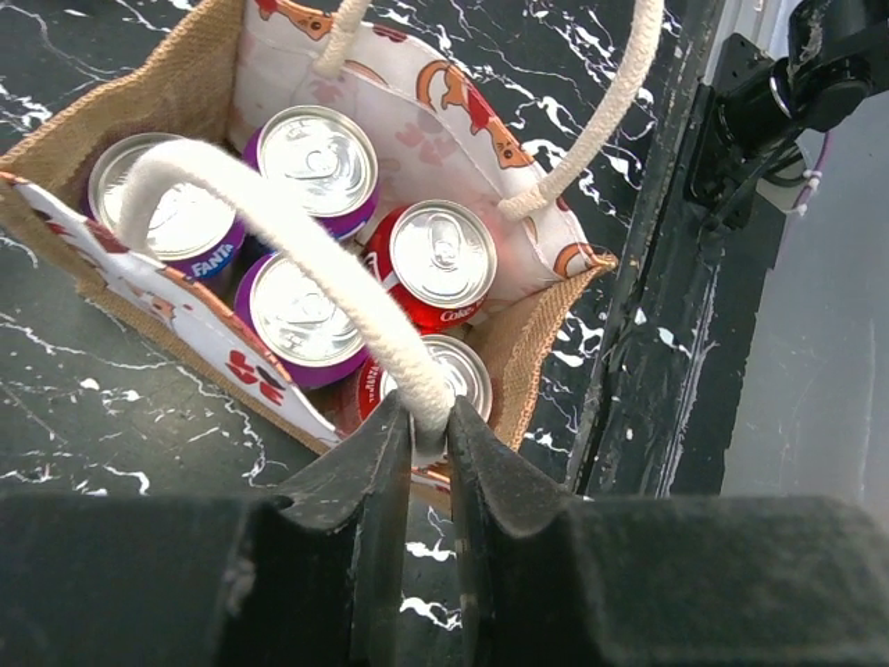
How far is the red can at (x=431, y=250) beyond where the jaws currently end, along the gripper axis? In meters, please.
0.114
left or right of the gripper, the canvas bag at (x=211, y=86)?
left
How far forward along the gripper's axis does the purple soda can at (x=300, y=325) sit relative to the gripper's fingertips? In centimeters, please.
6.8
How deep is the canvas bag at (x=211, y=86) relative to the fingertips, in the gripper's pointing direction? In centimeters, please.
16.0
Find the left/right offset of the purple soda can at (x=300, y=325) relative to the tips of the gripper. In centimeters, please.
5.5 to the left
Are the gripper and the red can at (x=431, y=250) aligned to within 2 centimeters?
No.
